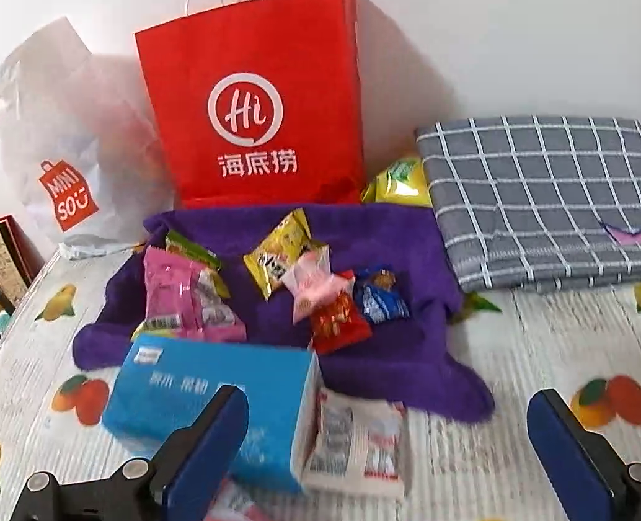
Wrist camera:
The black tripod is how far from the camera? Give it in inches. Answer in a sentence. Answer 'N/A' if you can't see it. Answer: N/A
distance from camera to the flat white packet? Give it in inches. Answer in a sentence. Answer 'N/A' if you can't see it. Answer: The flat white packet is at a depth of 9.1 inches.
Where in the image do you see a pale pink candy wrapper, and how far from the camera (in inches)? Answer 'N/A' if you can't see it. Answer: column 312, row 281, 12.4 inches
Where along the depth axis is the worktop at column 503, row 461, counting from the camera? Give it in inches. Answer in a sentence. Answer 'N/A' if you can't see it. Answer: The camera sees the worktop at column 503, row 461 at a depth of 8.7 inches.
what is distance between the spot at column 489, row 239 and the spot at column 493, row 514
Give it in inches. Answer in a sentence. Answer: distance from the spot at column 489, row 239 to the spot at column 493, row 514 is roughly 10.0 inches
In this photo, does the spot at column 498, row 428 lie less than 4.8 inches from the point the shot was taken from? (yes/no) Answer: No.
